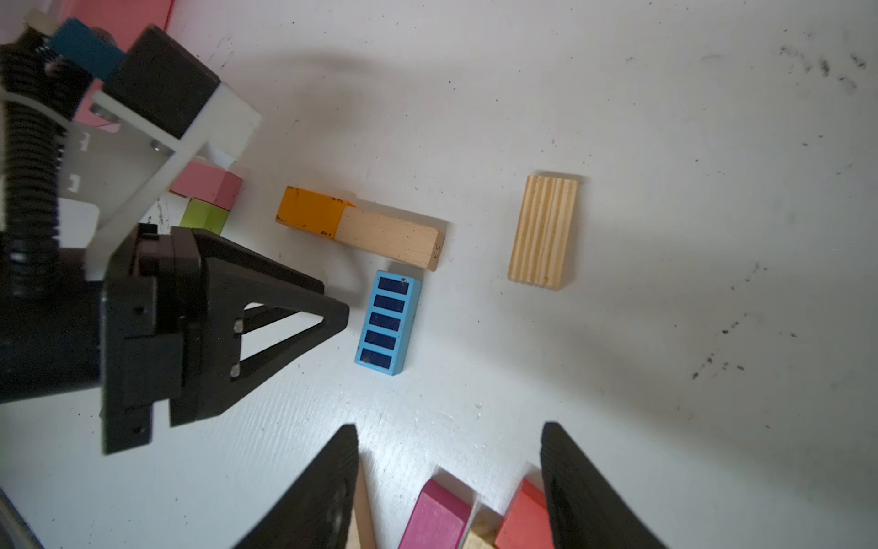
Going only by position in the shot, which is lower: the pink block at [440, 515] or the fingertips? The pink block at [440, 515]
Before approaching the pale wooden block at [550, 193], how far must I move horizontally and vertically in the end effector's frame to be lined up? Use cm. Right by 6.3 centimeters and up by 4.4 centimeters
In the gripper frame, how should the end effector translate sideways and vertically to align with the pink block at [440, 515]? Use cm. Left by 0.2 centimeters and down by 9.6 centimeters
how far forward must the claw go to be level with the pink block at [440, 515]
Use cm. 3.0 centimeters
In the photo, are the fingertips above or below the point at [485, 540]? Above
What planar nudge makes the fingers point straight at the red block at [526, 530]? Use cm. Right by 4.0 centimeters and down by 8.9 centimeters
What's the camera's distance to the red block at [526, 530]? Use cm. 15.3 centimeters
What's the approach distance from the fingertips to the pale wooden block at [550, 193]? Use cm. 12.3 centimeters
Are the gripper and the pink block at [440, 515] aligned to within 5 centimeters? No
